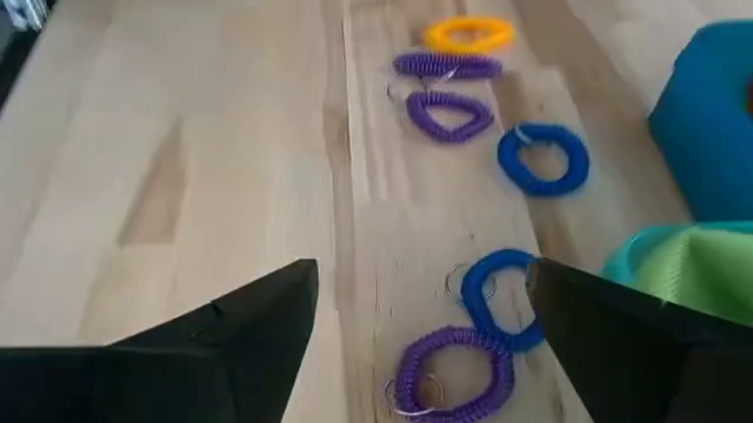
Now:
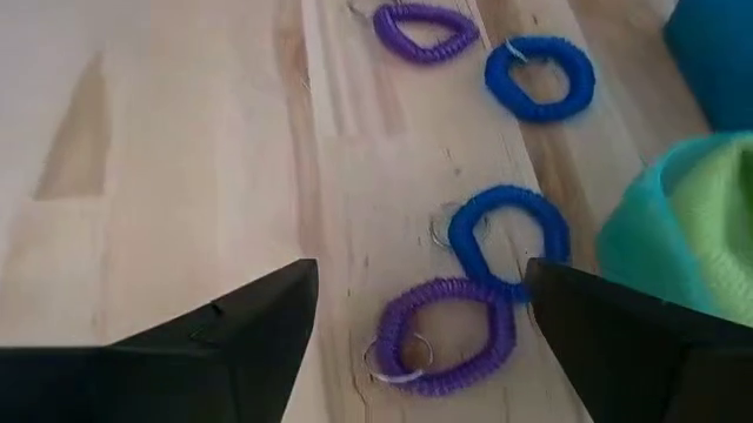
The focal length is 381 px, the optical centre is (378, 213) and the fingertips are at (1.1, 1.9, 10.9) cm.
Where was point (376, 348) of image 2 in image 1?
[395, 385]
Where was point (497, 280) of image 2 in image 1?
[500, 331]
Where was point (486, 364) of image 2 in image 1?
[488, 405]
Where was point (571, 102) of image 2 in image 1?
[569, 180]
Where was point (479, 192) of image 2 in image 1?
[488, 254]
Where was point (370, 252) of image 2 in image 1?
[394, 302]
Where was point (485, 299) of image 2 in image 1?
[490, 346]
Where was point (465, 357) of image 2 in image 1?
[470, 398]
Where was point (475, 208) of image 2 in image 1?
[484, 268]
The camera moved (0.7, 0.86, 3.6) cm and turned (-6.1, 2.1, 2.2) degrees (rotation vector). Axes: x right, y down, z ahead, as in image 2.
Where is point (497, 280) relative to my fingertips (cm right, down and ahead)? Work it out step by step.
Same point in image 1: (500, 331)
Lens distortion: small, but the shift is too small to rely on once the turn is undone
Estimated depth: about 15.1 cm
Right of the camera = (x - centre x) * depth / focal length = (497 - 378) * 15.1 / 381 = 4.7 cm
Down from the camera = (y - centre y) * depth / focal length = (280 - 213) * 15.1 / 381 = 2.7 cm
From the fingertips = (right, down, depth) - fingertips = (4.7, 2.7, 15.1) - (1.1, 1.9, 10.9) = (3.6, 0.8, 4.2) cm
Between the fingers? no
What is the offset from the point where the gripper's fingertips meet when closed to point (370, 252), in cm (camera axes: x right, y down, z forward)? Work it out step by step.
Same point in image 1: (394, 302)
Lens distortion: small, but the shift is too small to rely on once the turn is undone
Estimated depth: about 16.8 cm
Right of the camera = (x - centre x) * depth / focal length = (370 - 378) * 16.8 / 381 = -0.4 cm
Down from the camera = (y - centre y) * depth / focal length = (252 - 213) * 16.8 / 381 = 1.7 cm
From the fingertips = (right, down, depth) - fingertips = (-0.4, 1.7, 16.8) - (1.1, 1.9, 10.9) = (-1.5, -0.2, 5.9) cm
Between the fingers? no
